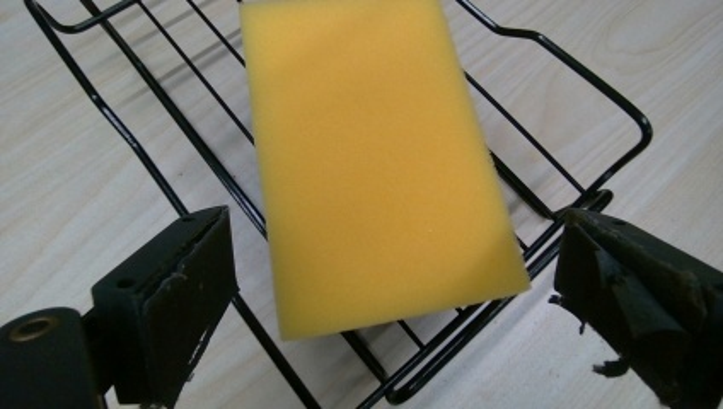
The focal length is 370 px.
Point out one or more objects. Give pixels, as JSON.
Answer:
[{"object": "wire rack", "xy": [597, 109]}]

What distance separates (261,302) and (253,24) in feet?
0.359

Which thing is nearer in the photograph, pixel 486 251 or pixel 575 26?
pixel 486 251

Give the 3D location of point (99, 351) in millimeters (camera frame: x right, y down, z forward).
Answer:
(-43, 25, 60)

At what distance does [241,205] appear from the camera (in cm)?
17.1

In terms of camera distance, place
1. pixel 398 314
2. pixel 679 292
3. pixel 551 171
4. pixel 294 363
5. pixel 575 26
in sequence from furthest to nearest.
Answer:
pixel 575 26
pixel 551 171
pixel 294 363
pixel 398 314
pixel 679 292

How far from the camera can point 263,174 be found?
0.356 ft

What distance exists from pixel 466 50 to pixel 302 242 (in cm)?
15.8

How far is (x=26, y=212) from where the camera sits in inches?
6.60

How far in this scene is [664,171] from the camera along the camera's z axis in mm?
185

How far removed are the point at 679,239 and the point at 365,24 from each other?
0.176 m

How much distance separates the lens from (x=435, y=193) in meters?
0.104

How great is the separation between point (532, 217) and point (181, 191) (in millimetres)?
167

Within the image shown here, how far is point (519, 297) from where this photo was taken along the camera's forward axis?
0.537 ft

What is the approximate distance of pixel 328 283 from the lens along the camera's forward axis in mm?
98

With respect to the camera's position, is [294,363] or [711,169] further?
[711,169]

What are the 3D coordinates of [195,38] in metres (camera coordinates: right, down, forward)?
(-0.089, -0.090, 0.199)

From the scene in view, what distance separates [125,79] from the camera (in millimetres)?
190
